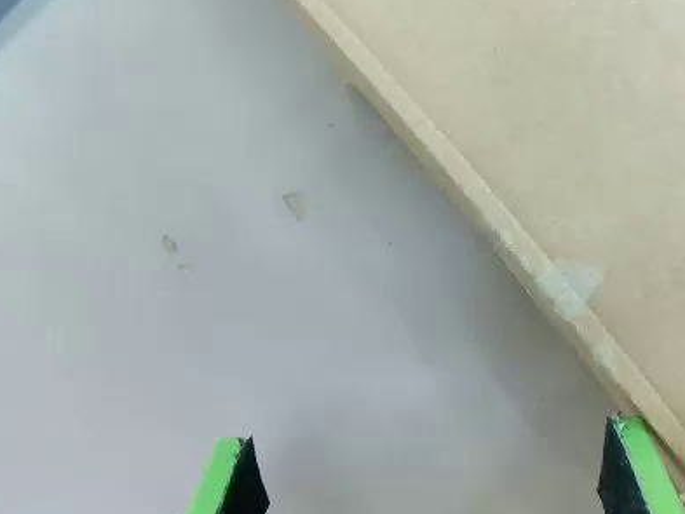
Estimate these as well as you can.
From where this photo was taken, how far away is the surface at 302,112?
26.4 centimetres
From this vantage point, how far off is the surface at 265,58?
27.1 centimetres
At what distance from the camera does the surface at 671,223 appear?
11.1 centimetres
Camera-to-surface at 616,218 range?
11.8 centimetres
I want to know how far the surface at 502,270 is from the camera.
23.6 centimetres
